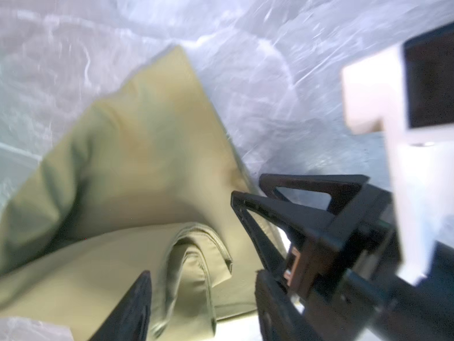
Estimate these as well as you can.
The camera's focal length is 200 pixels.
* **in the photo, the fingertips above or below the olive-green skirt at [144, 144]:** below
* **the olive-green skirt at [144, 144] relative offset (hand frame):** left by 5.5 cm, up by 2.5 cm, forward by 11.5 cm
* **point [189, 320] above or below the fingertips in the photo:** below
